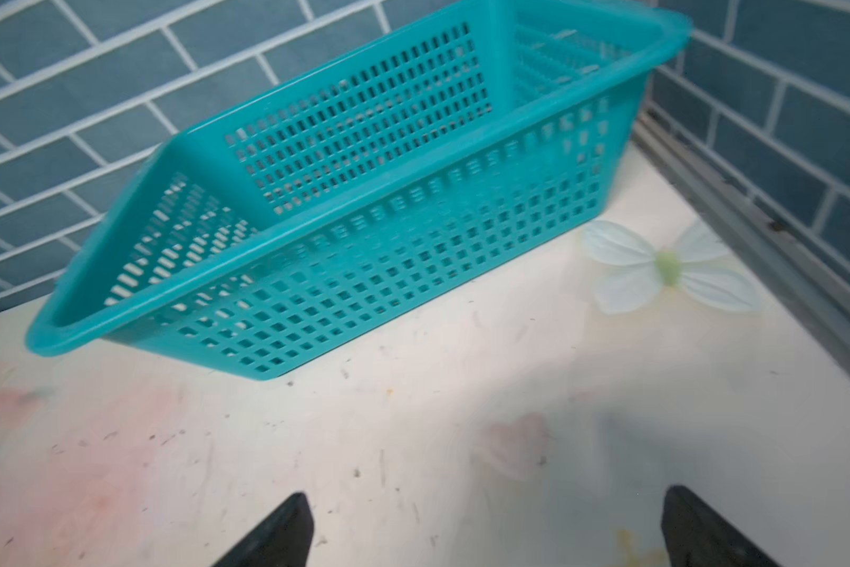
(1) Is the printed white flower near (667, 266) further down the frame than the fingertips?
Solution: No.
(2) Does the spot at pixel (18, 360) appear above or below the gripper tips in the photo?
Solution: In the photo, the spot at pixel (18, 360) is above the gripper tips.
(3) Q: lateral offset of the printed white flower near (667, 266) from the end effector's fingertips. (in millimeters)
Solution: From here, 119 millimeters right.
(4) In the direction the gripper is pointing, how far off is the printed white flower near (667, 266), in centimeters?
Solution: It's 14.7 centimeters.
